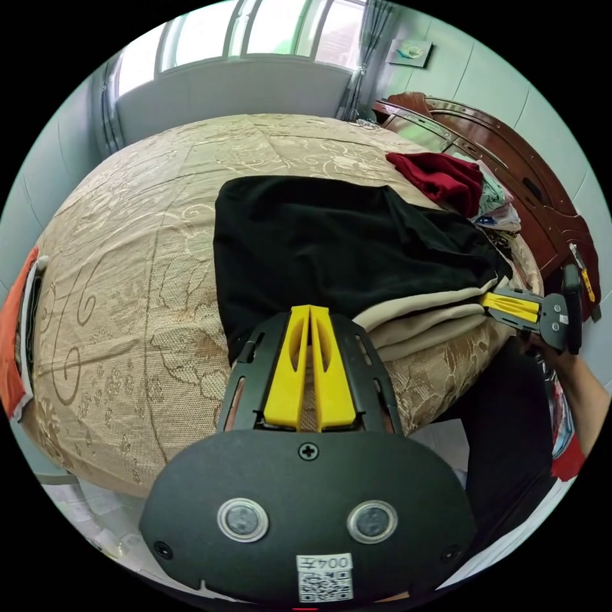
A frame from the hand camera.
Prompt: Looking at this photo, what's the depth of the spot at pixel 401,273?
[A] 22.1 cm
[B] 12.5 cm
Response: A

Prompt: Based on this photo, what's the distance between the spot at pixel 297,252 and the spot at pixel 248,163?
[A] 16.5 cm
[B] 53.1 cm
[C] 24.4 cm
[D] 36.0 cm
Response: D

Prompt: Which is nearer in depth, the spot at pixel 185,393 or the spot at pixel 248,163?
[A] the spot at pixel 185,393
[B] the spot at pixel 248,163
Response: A

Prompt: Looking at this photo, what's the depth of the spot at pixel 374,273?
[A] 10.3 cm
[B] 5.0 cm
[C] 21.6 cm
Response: C

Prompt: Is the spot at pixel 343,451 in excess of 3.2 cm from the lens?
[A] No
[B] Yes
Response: B

